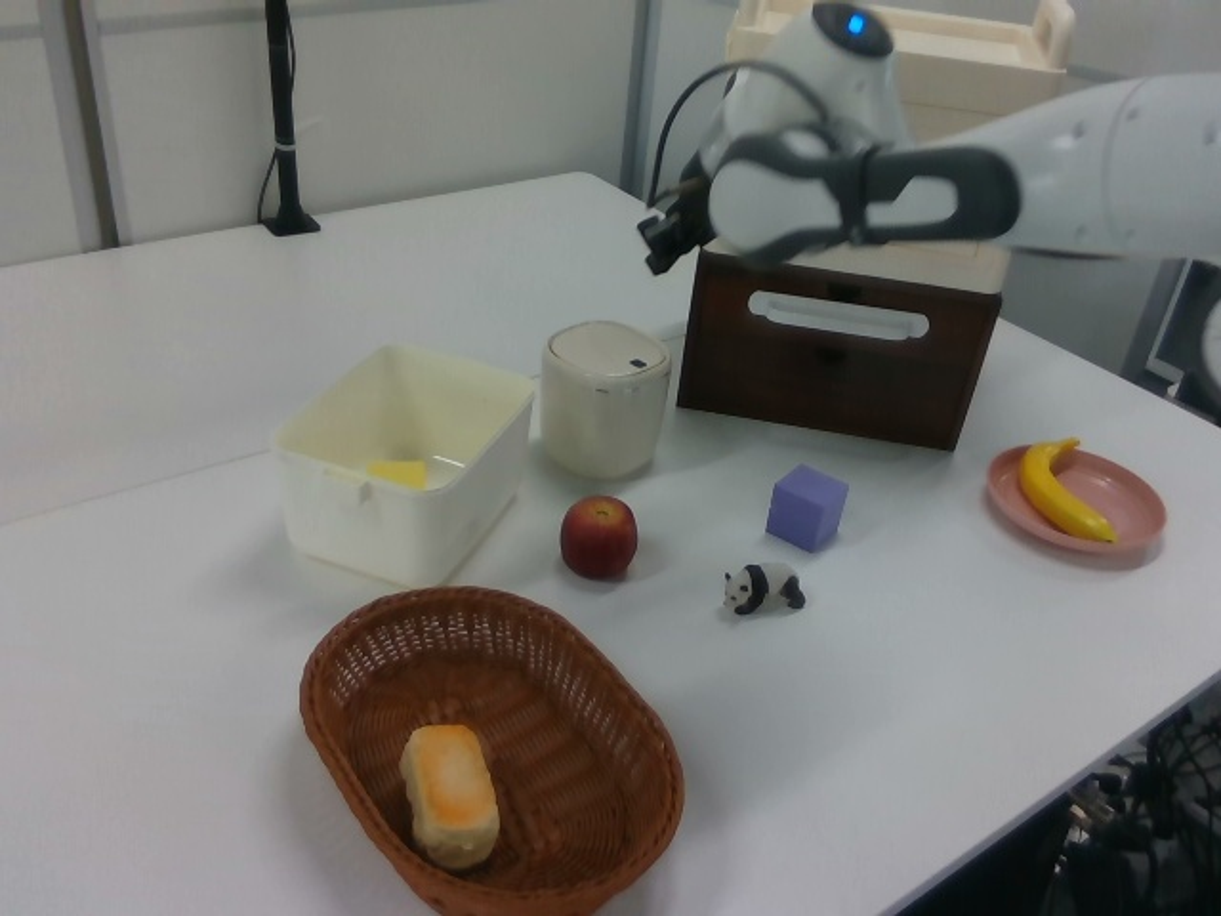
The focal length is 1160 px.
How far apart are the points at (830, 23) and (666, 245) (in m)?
0.30
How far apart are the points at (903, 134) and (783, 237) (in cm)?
14.1
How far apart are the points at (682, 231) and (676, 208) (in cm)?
2.7
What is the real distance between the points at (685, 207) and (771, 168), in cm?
23.0
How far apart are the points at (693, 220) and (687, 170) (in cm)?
5.0
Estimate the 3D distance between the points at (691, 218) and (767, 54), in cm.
19.2
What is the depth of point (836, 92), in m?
0.89
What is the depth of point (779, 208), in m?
0.83
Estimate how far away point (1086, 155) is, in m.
0.69
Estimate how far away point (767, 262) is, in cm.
87.4
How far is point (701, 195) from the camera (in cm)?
103.5
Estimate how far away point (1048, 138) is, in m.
0.71
